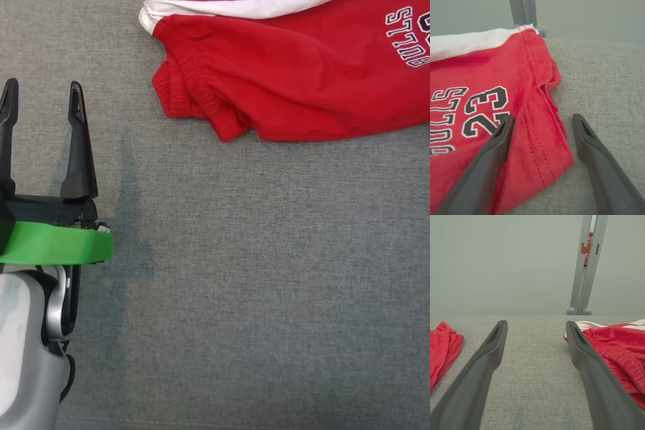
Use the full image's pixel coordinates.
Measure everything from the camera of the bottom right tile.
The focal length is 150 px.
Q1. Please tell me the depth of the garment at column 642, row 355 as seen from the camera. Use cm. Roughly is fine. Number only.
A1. 16

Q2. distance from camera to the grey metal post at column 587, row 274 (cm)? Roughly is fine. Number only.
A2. 57

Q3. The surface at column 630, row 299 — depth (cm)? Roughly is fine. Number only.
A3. 63

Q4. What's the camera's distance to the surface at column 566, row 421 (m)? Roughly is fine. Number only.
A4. 0.15

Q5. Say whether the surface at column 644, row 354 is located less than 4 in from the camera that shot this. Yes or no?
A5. No

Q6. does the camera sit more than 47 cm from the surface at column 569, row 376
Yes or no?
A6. No

